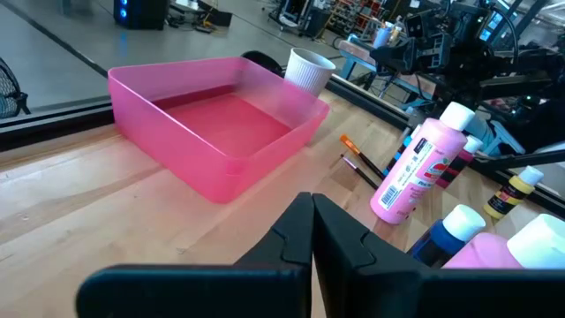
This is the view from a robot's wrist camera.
Prompt: Next: overall length of the pink bottle near (x=438, y=142). (Unit: millimeters) Answer in a sentence.
Response: The physical length of the pink bottle near (x=438, y=142) comes to roughly 163 mm.

Prompt: 20 mm wide hole, the pink bottle near (x=438, y=142) pass or not
Response: no

Prompt: I need to know which of the tiny blue bottle near (x=454, y=230) and the pink bottle near (x=438, y=142) is farther from the camera. Answer in a sentence.
Response: When the tiny blue bottle near (x=454, y=230) and the pink bottle near (x=438, y=142) are compared by camera distance, the farther is the pink bottle.

Prompt: Distance from the tiny blue bottle near (x=454, y=230) to the pink bottle near (x=438, y=142) in millimeters? Answer in a sentence.
Response: The actual distance between the pink bottle near (x=438, y=142) and the tiny blue bottle near (x=454, y=230) is close to 101 mm.

